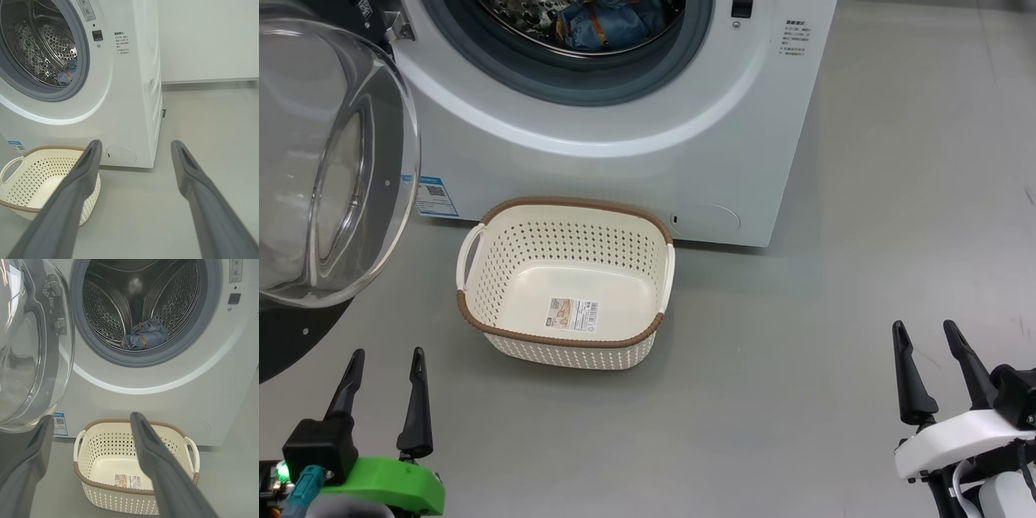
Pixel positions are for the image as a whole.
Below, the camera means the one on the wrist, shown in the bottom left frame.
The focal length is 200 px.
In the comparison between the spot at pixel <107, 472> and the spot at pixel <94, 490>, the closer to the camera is the spot at pixel <94, 490>.
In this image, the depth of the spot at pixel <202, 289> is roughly 47 centimetres.
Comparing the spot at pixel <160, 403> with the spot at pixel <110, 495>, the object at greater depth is the spot at pixel <160, 403>.
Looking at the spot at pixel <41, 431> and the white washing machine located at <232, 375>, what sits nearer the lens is the spot at pixel <41, 431>.
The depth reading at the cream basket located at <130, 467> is 61 centimetres.
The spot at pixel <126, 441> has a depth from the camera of 62 centimetres.
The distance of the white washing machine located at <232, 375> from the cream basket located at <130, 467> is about 38 centimetres.
